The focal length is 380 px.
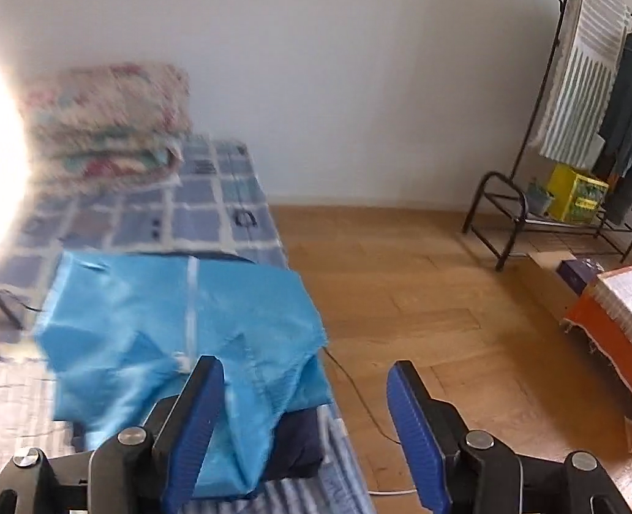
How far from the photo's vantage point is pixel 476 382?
110.0cm

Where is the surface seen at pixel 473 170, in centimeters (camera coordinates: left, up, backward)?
(-90.0, 48.9, -198.2)

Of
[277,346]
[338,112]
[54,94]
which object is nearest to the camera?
[277,346]

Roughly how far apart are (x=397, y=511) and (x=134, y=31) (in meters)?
1.720

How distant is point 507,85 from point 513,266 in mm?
948

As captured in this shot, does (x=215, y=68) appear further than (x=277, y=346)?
Yes

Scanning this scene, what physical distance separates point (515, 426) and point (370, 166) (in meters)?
1.329

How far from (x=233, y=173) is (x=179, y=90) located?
1.083 feet

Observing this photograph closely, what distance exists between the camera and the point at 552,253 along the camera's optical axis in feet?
5.565

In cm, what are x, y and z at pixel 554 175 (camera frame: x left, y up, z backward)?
(-135.5, 46.0, -179.9)

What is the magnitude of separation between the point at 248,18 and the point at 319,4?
285mm

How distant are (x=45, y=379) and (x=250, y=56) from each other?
131.3 centimetres

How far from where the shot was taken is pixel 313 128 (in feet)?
5.266

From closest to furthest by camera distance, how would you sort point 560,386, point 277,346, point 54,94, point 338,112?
point 277,346, point 54,94, point 560,386, point 338,112

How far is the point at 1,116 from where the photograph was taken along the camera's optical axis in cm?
37.2

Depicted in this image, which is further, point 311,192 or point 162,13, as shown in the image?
point 311,192

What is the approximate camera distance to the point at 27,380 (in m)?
0.462

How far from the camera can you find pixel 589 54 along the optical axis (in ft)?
4.240

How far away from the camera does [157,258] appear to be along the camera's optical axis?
49.5 cm

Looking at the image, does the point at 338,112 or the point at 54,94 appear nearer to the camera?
the point at 54,94

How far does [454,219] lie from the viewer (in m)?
2.042

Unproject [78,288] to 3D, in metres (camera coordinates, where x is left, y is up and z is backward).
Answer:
(0.302, -0.040, -0.412)

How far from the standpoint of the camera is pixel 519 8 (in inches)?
54.13
